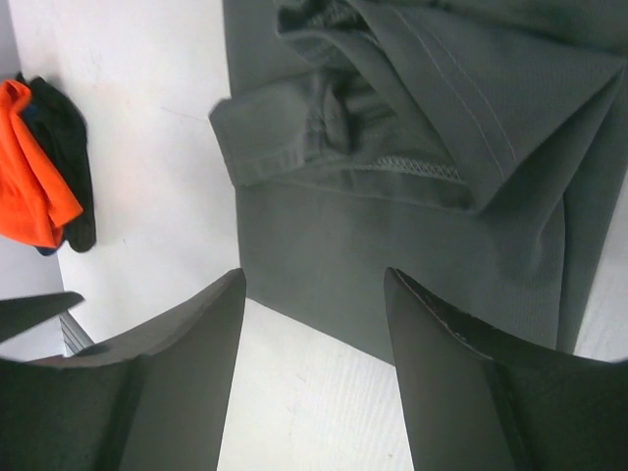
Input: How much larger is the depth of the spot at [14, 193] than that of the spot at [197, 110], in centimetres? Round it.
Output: Around 18cm
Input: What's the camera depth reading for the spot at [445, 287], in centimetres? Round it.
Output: Around 19cm
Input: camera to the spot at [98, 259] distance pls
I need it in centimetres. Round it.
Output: Around 55cm
